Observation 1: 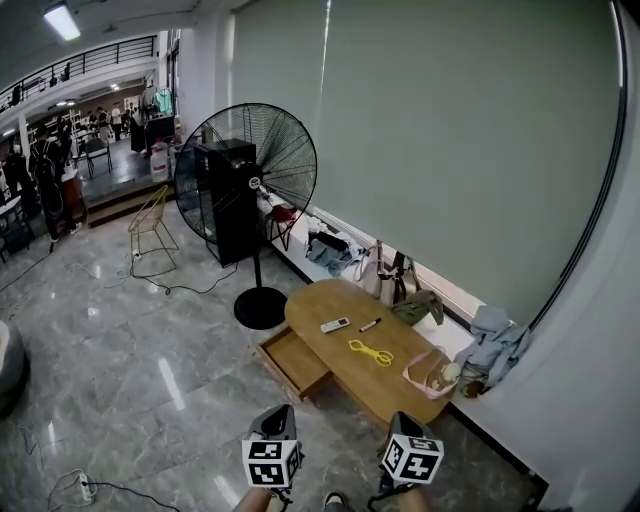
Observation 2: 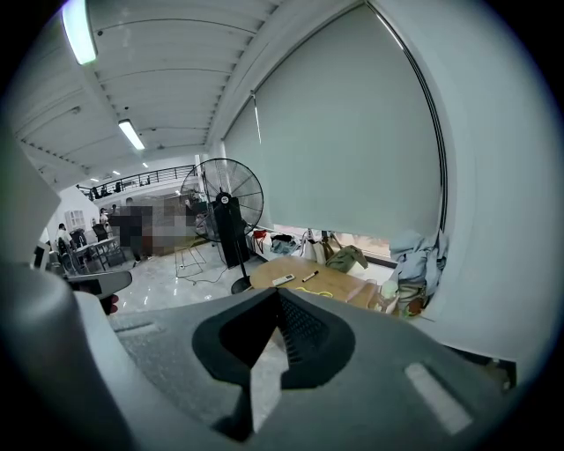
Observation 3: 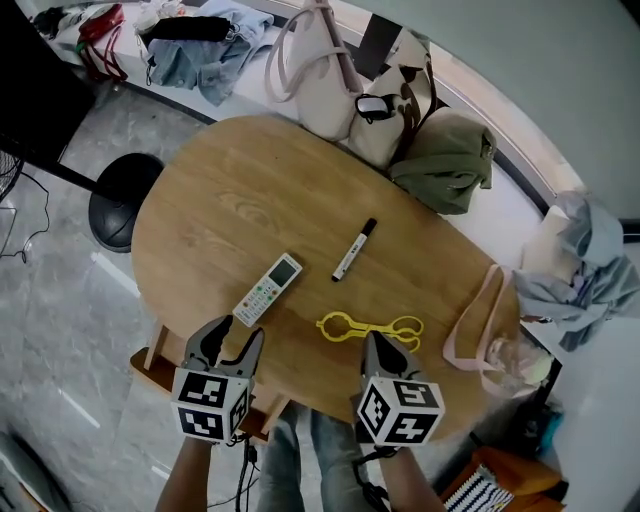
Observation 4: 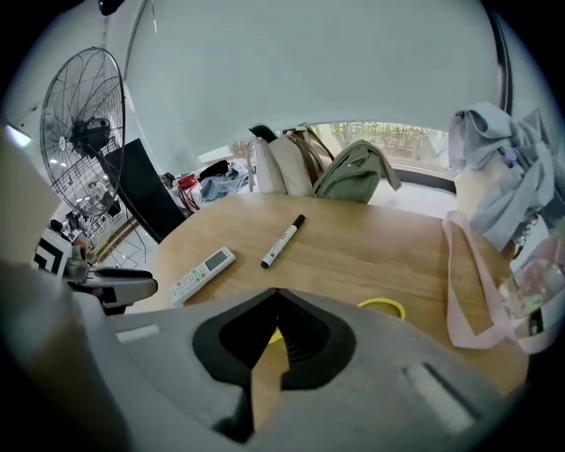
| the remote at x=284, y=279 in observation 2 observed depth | 87.7 cm |
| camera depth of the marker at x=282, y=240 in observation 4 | 25.5 cm |
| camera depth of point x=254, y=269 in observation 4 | 23.6 cm |
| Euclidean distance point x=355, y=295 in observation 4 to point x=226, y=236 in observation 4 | 30.7 cm |
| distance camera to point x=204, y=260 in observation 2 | 237.9 cm |
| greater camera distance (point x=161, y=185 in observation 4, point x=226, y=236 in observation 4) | point x=161, y=185 in observation 4 |
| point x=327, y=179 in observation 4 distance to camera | 32.5 cm |
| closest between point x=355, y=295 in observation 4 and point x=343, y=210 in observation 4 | point x=355, y=295 in observation 4 |
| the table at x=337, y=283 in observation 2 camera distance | 74.6 cm |
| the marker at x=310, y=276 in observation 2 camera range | 86.9 cm |
